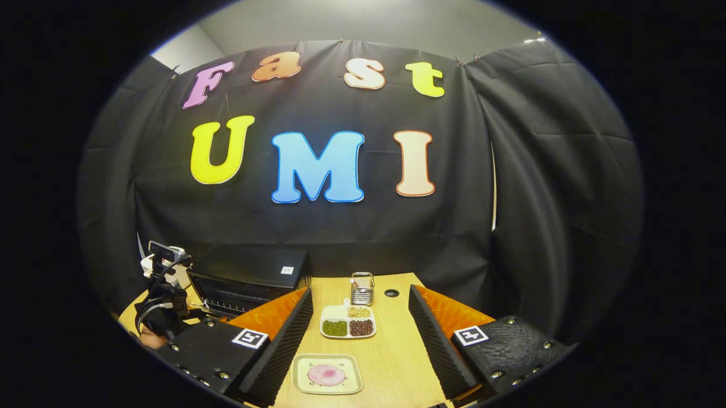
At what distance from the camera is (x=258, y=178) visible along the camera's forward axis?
2.071 feet

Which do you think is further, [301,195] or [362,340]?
[301,195]

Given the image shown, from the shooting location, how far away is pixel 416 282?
0.691 meters

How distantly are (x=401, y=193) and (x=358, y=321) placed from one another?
1.731 ft

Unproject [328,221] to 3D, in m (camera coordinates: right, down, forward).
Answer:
(-0.129, 0.072, 0.695)

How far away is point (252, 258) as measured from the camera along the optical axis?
0.483 m

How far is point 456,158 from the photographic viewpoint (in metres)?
0.720

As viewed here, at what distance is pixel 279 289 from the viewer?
365mm

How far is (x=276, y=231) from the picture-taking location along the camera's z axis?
2.190 ft

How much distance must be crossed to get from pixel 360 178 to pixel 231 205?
52.2 cm

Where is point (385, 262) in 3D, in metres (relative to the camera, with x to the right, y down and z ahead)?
(0.096, 0.276, 0.750)

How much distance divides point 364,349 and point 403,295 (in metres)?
0.295

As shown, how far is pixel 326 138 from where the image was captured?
0.654 m

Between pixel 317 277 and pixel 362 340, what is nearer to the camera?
pixel 362 340

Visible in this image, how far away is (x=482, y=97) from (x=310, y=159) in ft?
2.839

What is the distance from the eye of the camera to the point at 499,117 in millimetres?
583

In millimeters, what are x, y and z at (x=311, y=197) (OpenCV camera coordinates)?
(-186, -28, 672)

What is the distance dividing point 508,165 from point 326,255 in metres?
0.842

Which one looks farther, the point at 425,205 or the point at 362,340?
the point at 425,205

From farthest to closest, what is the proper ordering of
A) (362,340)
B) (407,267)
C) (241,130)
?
(407,267), (241,130), (362,340)

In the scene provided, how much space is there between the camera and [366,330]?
0.411 m

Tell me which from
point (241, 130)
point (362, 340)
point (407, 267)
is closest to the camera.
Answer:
point (362, 340)

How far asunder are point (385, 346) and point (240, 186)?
0.771 m
